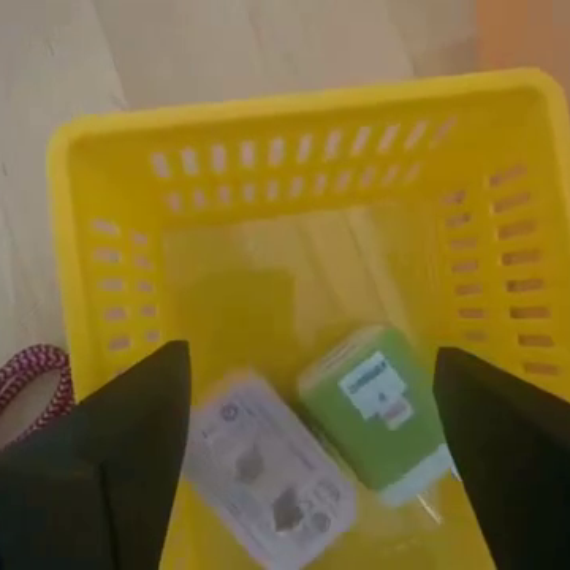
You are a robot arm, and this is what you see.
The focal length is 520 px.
1. Work out the vector from the gripper's fingertips to the white label, giving x, y, z in inches along the camera axes x right, y up, z backward.
(0.5, -0.4, -0.7)
2. If the gripper's fingertips are the origin and the axes are the camera's (x right, y up, z backward), what are the pale wrapped packet's coordinates in inches?
(-0.5, -1.0, -0.3)
